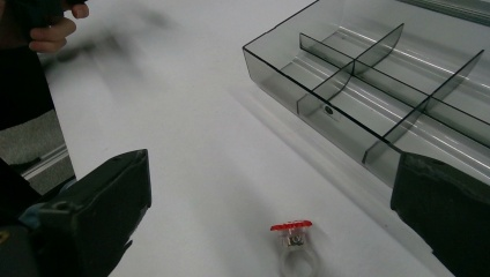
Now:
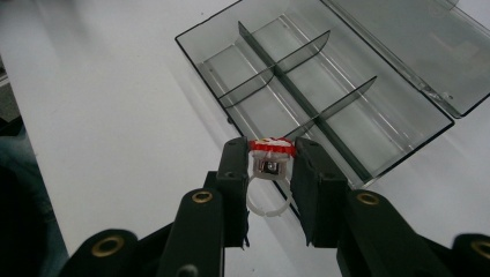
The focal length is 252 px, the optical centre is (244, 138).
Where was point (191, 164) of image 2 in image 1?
[275, 182]
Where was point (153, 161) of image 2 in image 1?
[226, 185]
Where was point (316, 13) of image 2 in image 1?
[373, 21]
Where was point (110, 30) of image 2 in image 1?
[162, 69]
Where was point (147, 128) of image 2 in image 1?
[213, 151]
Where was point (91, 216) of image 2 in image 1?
[154, 263]
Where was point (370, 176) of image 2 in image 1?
out of view
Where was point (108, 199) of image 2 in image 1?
[174, 238]
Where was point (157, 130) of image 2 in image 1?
[226, 151]
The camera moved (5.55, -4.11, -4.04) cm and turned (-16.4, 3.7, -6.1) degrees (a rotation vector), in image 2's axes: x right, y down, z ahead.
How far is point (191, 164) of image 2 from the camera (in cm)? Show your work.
Match in image 1: (275, 182)
Lens distortion: small
With the camera's turn undone = (275, 182) rotated by (16.4, -3.7, 6.1) degrees = (257, 112)
Shift in x = 257 − 191 = 66 px
Pixels from centre = 257 − 244 = 13 px
Depth = (focal length × move right − pixels from centre × move ahead) / shift = (252 × 5.55 − 13 × (-4.04)) / 66 = (1398.6 − (-52.52)) / 66 = 1451.12 / 66 = 22.0 cm
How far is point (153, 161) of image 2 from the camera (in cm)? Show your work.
Match in image 1: (226, 185)
Lens distortion: small
With the camera's turn undone = (226, 185) rotated by (16.4, -3.7, 6.1) degrees = (209, 109)
Shift in x = 209 − 153 = 56 px
Pixels from centre = 209 − 244 = -35 px
Depth = (focal length × move right − pixels from centre × move ahead) / shift = (252 × 5.55 − (-35) × (-4.04)) / 56 = (1398.6 − 141.4) / 56 = 1257.2 / 56 = 22.4 cm
